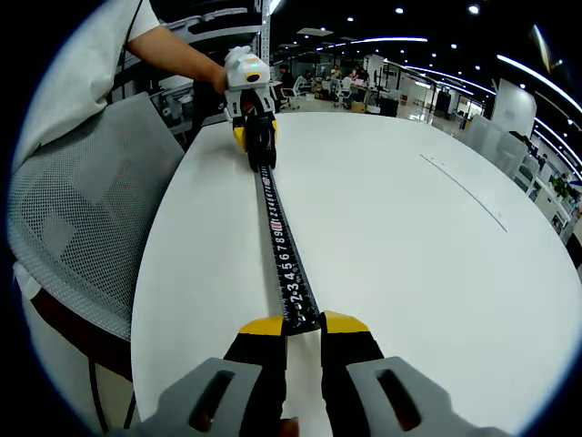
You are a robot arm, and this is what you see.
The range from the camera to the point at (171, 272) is one hundred sixty-seven millimetres.
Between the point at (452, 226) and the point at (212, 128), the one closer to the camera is the point at (452, 226).
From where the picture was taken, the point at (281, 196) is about two hundred sixty millimetres away.
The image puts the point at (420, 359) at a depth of one hundred nine millimetres.
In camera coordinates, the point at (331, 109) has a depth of three thousand seven hundred five millimetres.
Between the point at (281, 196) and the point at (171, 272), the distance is one hundred seventy millimetres.
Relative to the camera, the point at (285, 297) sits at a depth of one hundred twenty-seven millimetres.
